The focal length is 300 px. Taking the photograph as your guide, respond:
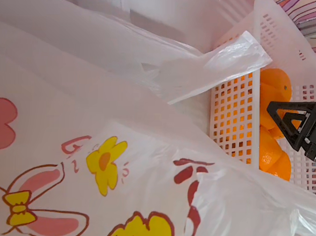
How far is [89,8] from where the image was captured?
0.33 meters

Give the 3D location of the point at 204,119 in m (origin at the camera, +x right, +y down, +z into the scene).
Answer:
(0.068, 0.001, 0.431)

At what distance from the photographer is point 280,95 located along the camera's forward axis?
1.649 ft

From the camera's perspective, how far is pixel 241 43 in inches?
14.12

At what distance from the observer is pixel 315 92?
0.53m

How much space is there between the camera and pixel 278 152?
445 mm

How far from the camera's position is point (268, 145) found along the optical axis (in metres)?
0.44

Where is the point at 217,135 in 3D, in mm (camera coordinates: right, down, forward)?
(84, 23, 410)

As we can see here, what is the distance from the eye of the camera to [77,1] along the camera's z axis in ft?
1.07

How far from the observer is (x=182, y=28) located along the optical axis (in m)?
0.43
